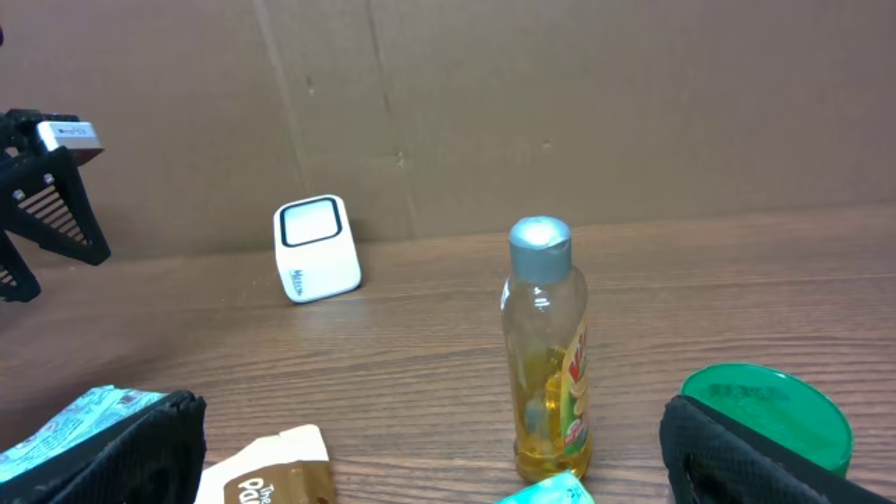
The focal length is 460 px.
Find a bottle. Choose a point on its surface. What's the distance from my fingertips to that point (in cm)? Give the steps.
Where the fingertips would meet: pixel (443, 417), depth: about 9.5 cm
Bottle: pixel (546, 289), depth: about 22.8 cm
Ahead = object depth - fingertip depth = 22.8 - 9.5 = 13.3 cm
Right of the fingertips: about 5.2 cm
Down from the fingertips: about -1.5 cm
Straight-line distance = sqrt(ahead^2 + right^2 + down^2) = sqrt(13.3^2 + 5.2^2 + (-1.5)^2) = 14.4 cm
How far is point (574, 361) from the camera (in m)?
0.245
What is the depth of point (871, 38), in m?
0.469
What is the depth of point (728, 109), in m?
0.519
